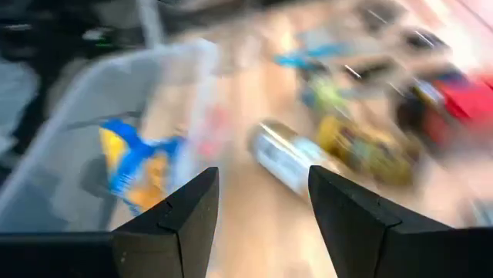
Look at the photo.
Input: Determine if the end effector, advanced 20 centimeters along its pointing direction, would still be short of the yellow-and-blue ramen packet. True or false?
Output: False
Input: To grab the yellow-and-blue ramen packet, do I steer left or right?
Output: Left
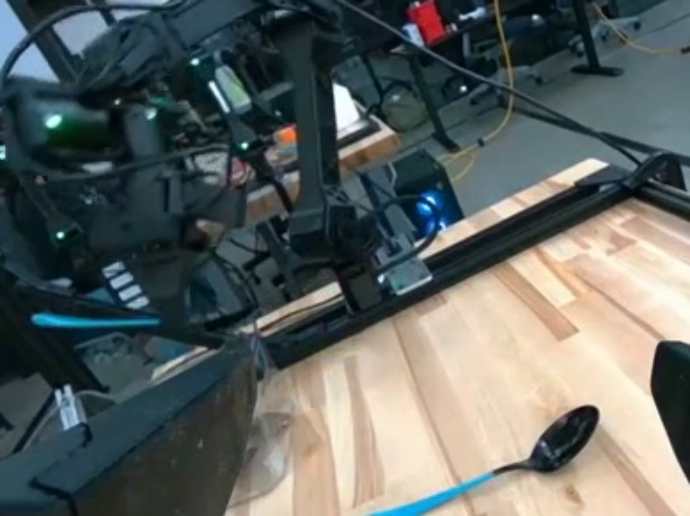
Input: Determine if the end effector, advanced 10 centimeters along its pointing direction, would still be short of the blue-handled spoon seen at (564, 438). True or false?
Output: True
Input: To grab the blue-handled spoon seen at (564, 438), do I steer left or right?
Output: Right
